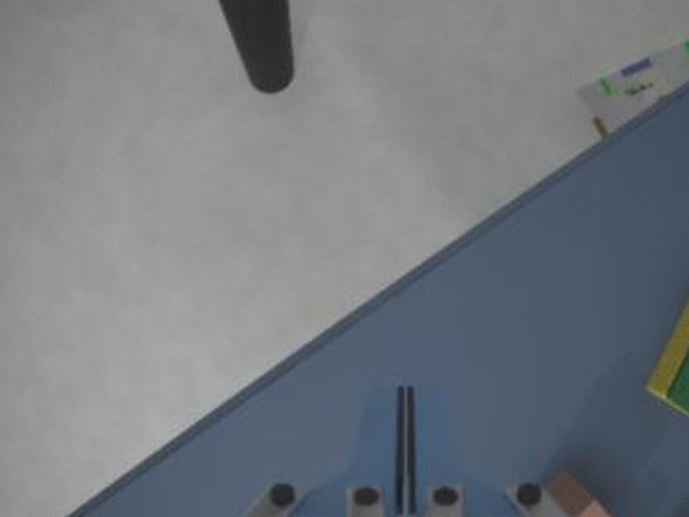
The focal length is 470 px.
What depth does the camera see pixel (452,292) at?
Around 10.4 inches.
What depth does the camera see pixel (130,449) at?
Around 34.6 inches.
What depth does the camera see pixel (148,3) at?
Around 32.5 inches.
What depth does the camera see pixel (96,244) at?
Around 33.5 inches.
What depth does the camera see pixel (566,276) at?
Around 10.6 inches.
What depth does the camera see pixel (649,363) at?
Around 11.0 inches.
